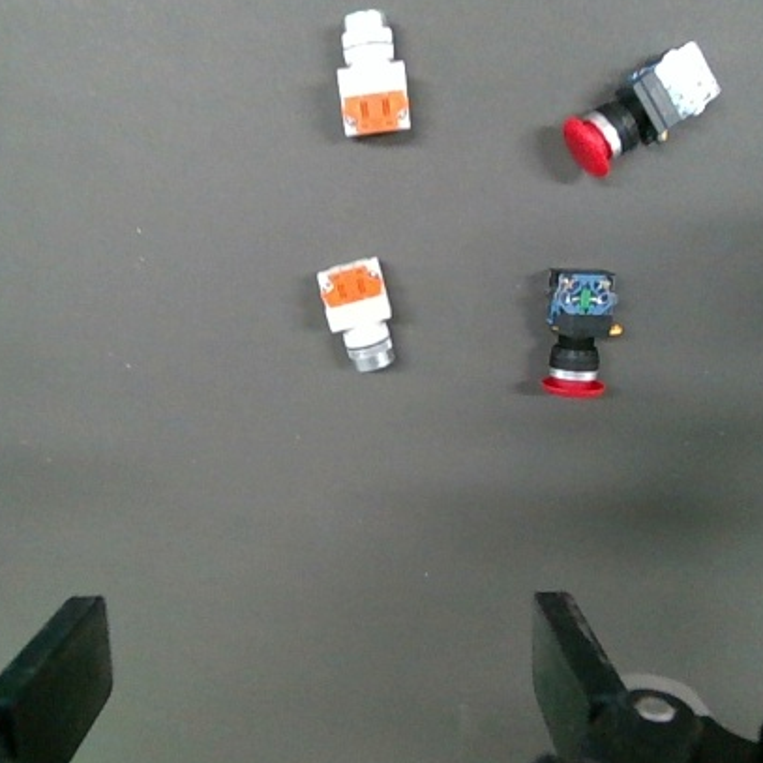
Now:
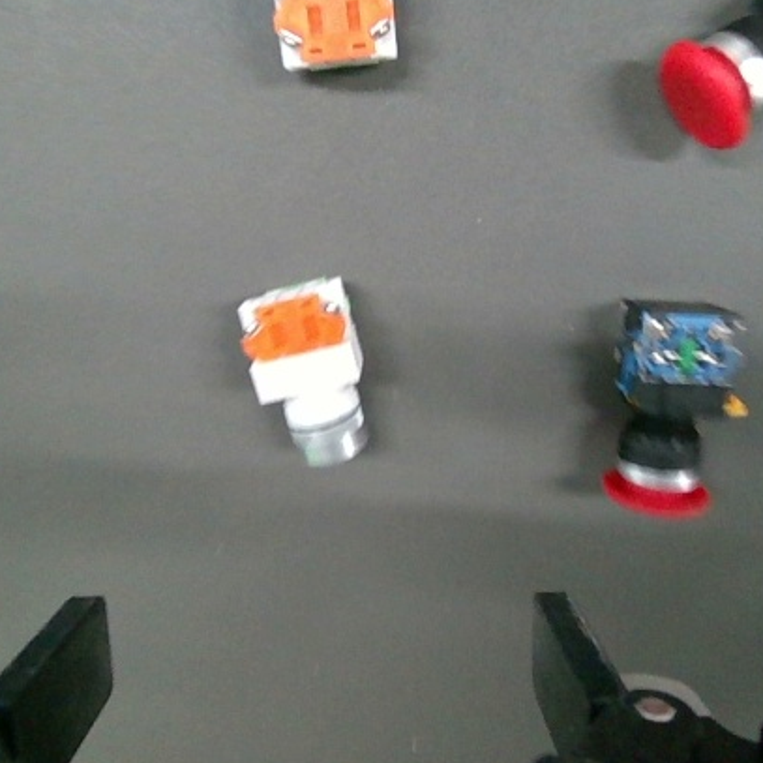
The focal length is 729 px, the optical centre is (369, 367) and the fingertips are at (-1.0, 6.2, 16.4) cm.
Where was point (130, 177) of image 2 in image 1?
[248, 199]
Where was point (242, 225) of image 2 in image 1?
[317, 227]
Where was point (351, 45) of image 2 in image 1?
[384, 123]
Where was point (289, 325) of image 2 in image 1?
[348, 284]
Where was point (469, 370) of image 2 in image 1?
[456, 314]
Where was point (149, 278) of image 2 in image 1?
[259, 260]
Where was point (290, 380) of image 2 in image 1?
[349, 318]
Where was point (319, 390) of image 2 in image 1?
[366, 323]
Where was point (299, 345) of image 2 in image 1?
[354, 297]
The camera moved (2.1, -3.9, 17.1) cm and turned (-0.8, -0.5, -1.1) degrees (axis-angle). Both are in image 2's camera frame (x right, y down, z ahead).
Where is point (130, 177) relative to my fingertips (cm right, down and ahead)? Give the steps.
Match in image 1: (248, 199)
Lens distortion: small
Without the rotation = (248, 199) rotated by (0.8, 0.5, 1.1) degrees = (257, 186)
Disparity in x = 257 - 130 = 127 px
Pixels from centre = 257 - 369 = -112 px
Depth = (focal length * move right - pixels from centre * move ahead) / disparity = (729 * 2.1 - (-112) * 17.1) / 127 = (1530.9 - (-1915.2)) / 127 = 3446.1 / 127 = 27.1 cm
Right of the camera = (x - centre x) * depth / focal length = (130 - 369) * 27.1 / 729 = -8.9 cm
Down from the camera = (y - centre y) * depth / focal length = (177 - 367) * 27.1 / 729 = -7.1 cm
From the fingertips = (right, down, depth) - fingertips = (-8.9, -7.1, 27.1) - (-1.0, 6.2, 16.4) = (-7.9, -13.3, 10.7) cm
If I closed now, would that point be between the fingertips? no
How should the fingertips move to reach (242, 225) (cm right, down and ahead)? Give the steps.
Match in image 1: (317, 227)
Lens distortion: small
Without the rotation = (317, 227) rotated by (0.8, 0.5, 1.1) degrees = (326, 216)
Disparity in x = 326 - 242 = 84 px
Pixels from centre = 326 - 369 = -43 px
Depth = (focal length * move right - pixels from centre * move ahead) / disparity = (729 * 2.1 - (-43) * 17.1) / 84 = (1530.9 - (-735.3)) / 84 = 2266.2 / 84 = 27.0 cm
Right of the camera = (x - centre x) * depth / focal length = (242 - 369) * 27.0 / 729 = -4.7 cm
Down from the camera = (y - centre y) * depth / focal length = (225 - 367) * 27.0 / 729 = -5.3 cm
From the fingertips = (right, down, depth) - fingertips = (-4.7, -5.3, 27.0) - (-1.0, 6.2, 16.4) = (-3.7, -11.5, 10.6) cm
If I closed now, would that point be between the fingertips? no
